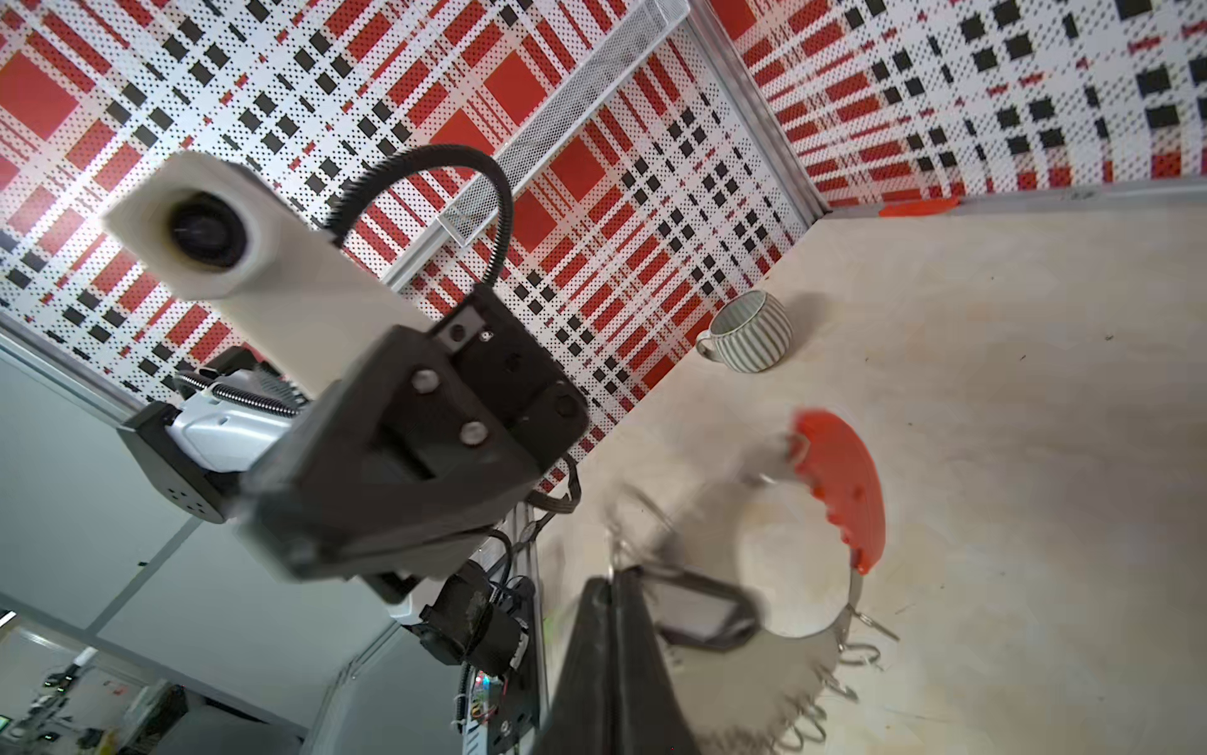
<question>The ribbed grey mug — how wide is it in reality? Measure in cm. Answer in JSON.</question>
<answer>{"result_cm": 10.7}</answer>
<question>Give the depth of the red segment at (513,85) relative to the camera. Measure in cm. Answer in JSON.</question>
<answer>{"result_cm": 65.0}</answer>
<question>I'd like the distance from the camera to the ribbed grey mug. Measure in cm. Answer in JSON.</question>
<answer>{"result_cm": 53.4}</answer>
